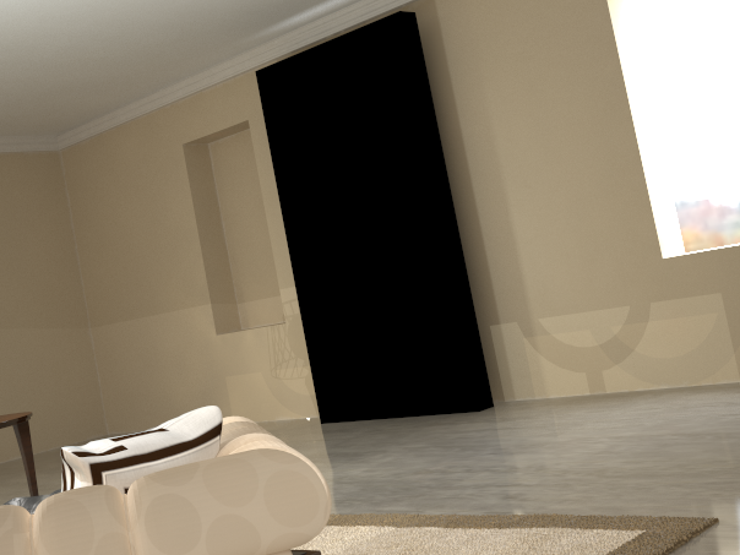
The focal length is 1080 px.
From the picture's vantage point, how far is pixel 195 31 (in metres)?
6.13

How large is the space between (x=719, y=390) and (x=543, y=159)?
4.70 feet

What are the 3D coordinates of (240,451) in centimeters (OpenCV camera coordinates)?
(-17, 23, 147)

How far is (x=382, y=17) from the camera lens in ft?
20.1

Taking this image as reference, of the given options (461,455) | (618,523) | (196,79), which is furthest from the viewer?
(196,79)

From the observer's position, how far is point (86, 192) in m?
8.25

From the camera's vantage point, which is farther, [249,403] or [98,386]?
[98,386]

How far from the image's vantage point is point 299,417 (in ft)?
22.8

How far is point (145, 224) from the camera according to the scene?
7.80 meters

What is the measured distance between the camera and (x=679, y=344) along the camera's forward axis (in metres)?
5.18

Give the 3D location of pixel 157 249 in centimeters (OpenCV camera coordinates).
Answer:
(-152, -20, 774)

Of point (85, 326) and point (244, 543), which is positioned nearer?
point (244, 543)

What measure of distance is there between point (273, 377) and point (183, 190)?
4.84 ft

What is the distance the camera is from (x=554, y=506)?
3.27 meters

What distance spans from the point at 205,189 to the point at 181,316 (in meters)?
0.91

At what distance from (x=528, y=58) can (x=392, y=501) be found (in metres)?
2.67

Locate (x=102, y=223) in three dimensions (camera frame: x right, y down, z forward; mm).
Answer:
(-2030, -409, 8155)

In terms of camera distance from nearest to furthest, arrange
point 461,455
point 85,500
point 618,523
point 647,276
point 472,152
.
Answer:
1. point 85,500
2. point 618,523
3. point 461,455
4. point 647,276
5. point 472,152

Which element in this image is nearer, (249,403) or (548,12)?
(548,12)

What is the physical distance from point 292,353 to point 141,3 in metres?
2.51

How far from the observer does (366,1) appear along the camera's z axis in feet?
20.1

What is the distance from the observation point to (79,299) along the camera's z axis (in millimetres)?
8372

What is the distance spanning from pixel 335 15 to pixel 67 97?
2055 mm
